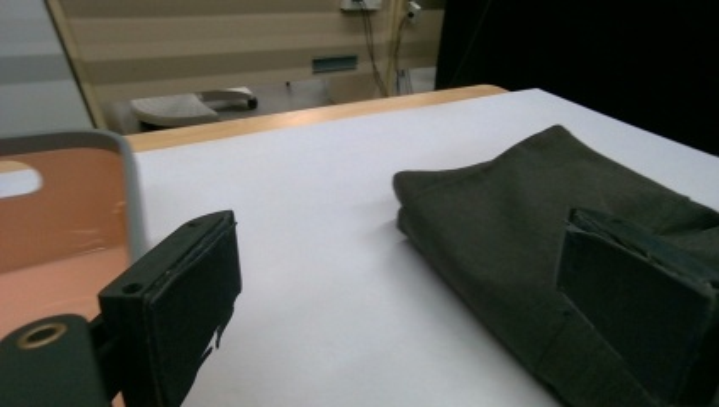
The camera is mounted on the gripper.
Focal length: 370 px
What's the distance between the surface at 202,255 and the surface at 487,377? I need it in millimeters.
184 millimeters.
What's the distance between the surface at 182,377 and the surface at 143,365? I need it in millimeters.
10 millimeters.
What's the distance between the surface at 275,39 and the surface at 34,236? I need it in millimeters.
1326 millimeters.
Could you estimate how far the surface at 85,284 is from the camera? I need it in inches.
9.3 inches.
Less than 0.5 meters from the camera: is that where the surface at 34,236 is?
Yes.
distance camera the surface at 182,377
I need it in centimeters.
6.8 centimeters.
